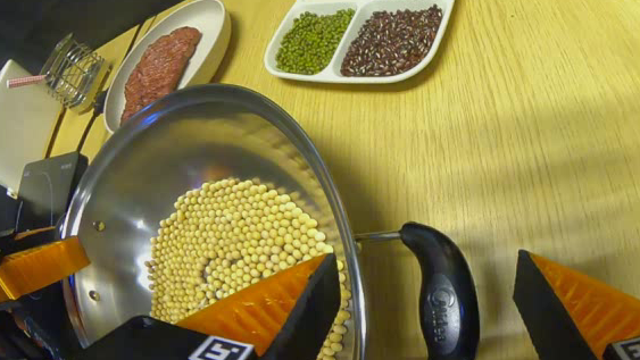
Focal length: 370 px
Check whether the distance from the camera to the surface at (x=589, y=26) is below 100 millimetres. No.
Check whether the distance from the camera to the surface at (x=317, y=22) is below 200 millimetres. No.
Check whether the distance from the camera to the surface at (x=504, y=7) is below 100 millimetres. No.
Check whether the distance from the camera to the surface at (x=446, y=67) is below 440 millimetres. Yes.
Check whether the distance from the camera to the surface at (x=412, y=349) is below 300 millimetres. Yes.
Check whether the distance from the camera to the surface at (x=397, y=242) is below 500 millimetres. Yes.
